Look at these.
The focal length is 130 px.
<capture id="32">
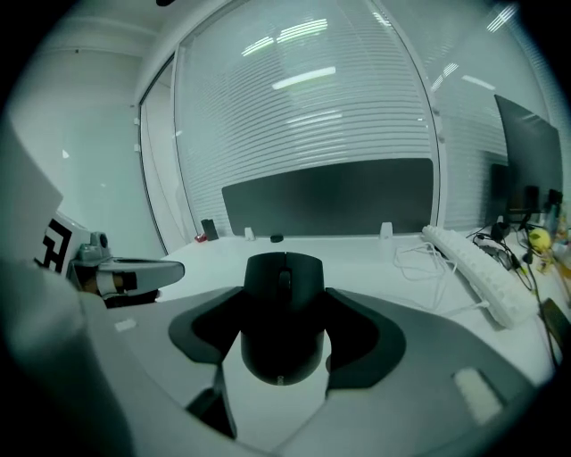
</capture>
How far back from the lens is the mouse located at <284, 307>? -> roughly 0.087 m
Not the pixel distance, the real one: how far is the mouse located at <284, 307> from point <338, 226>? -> roughly 0.394 m
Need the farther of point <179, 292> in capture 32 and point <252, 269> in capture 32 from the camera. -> point <179, 292> in capture 32
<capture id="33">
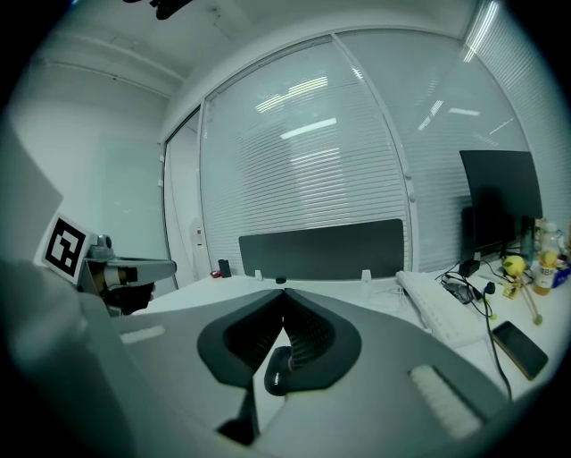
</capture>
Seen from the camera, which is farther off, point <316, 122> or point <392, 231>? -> point <316, 122>
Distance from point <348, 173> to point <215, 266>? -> roughly 1.012 m
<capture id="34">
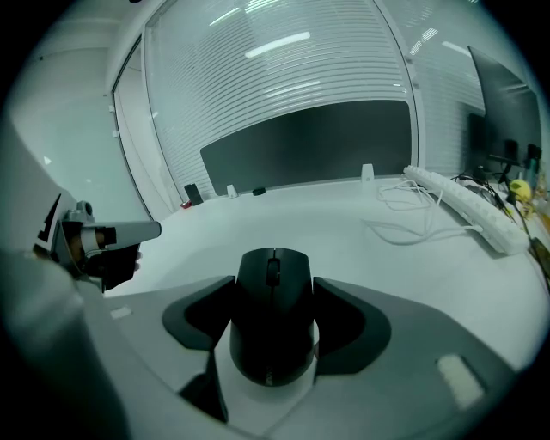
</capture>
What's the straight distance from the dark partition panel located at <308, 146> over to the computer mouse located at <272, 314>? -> roughly 0.428 m
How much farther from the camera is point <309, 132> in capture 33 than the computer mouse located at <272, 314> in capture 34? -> 0.493 m
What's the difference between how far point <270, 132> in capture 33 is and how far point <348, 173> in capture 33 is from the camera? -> roughly 0.133 m
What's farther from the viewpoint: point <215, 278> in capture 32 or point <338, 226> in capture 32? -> point <338, 226> in capture 32
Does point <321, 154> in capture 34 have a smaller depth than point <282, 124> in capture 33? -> yes
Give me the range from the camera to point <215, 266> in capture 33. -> roughly 0.904 m
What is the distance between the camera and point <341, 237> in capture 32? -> roughly 0.450 m
